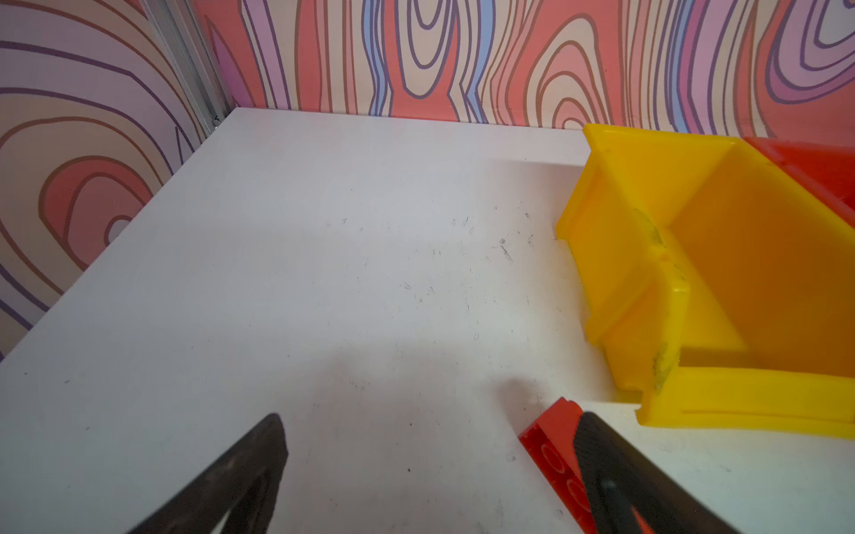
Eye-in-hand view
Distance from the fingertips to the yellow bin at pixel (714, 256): 26 cm.
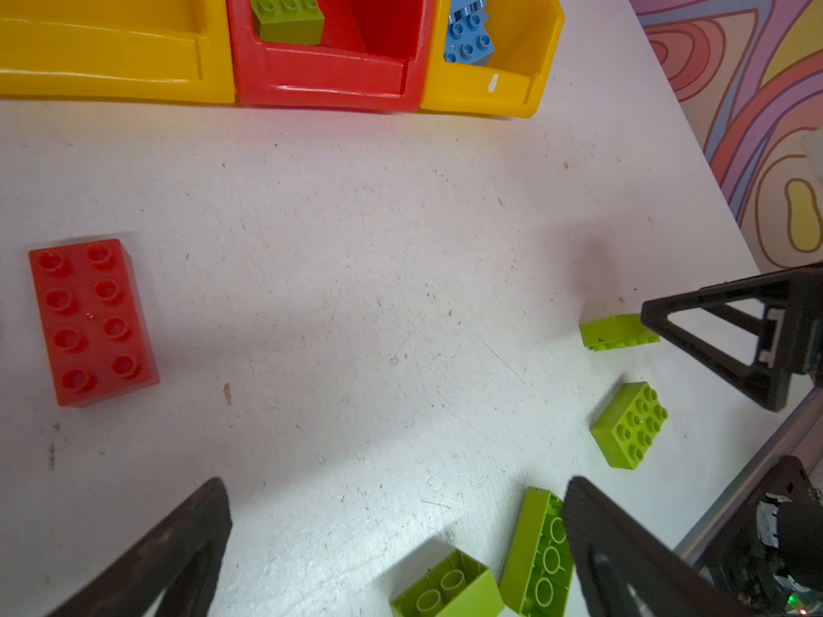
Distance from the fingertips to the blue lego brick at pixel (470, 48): 30 cm.
